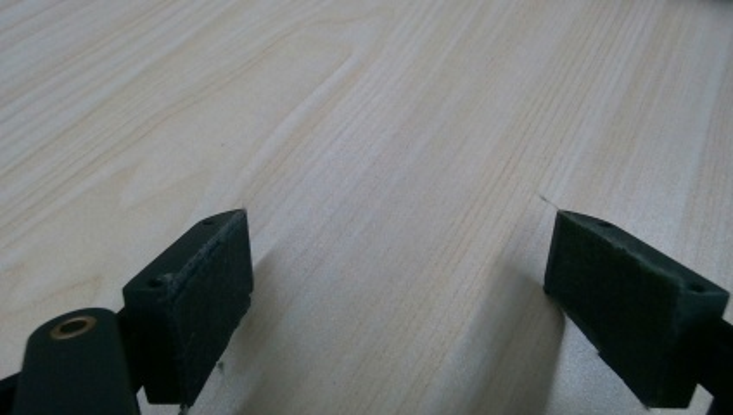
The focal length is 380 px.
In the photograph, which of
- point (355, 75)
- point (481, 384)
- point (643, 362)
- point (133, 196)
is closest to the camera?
point (643, 362)

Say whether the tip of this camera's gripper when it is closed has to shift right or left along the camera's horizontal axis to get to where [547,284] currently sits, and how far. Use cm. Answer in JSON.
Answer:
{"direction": "right", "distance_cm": 3.8}

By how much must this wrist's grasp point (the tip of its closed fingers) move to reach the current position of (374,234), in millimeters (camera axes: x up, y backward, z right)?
(-1, 4, -8)

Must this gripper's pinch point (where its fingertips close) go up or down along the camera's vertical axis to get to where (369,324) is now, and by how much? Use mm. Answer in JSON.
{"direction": "down", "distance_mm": 24}

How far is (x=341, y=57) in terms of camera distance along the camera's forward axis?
0.472 ft

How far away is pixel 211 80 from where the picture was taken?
0.454ft

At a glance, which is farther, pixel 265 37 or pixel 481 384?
pixel 265 37

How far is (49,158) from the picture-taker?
0.398ft

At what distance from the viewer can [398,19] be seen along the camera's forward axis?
6.12 inches

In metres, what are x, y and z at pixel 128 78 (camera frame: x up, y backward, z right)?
(0.048, -0.138, -0.088)

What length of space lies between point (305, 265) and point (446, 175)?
2.04 inches

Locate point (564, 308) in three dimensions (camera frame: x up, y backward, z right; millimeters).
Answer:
(-25, -93, 50)

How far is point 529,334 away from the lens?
9.6 cm

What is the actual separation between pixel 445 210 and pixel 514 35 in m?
0.09

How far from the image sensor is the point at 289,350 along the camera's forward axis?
94mm

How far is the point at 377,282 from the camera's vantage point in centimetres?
10.2

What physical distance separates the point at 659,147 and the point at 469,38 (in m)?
0.08

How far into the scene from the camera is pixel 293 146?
12.4 centimetres

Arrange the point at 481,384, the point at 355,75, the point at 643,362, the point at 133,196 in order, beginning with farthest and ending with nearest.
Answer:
the point at 355,75 → the point at 133,196 → the point at 481,384 → the point at 643,362

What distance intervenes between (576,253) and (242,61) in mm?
130

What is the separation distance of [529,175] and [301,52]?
96mm

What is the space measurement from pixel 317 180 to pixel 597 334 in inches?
3.24

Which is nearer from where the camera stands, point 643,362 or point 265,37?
point 643,362

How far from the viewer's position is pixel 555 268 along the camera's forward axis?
88 mm

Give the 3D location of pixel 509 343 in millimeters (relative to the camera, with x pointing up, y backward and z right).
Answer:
(-35, -95, 37)

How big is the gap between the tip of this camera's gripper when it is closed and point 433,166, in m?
0.02

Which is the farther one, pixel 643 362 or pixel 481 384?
pixel 481 384
